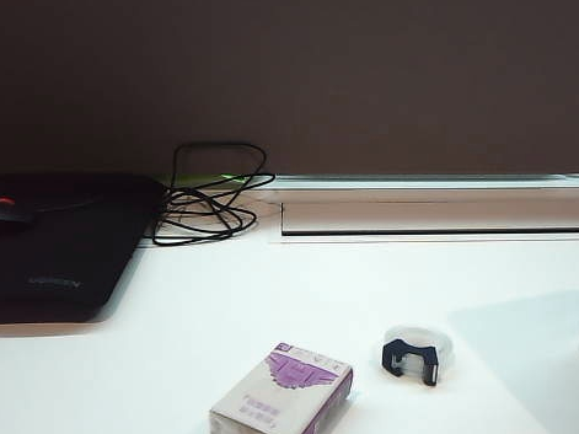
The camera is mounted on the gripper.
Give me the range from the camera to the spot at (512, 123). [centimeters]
approximately 64.8 cm
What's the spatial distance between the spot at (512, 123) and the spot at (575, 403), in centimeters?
approximately 39.5 cm
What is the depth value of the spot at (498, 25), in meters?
approximately 0.598 m
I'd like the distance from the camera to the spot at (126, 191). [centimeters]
approximately 62.2 cm
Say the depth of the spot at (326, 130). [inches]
approximately 25.6 in
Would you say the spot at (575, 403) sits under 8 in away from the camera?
no
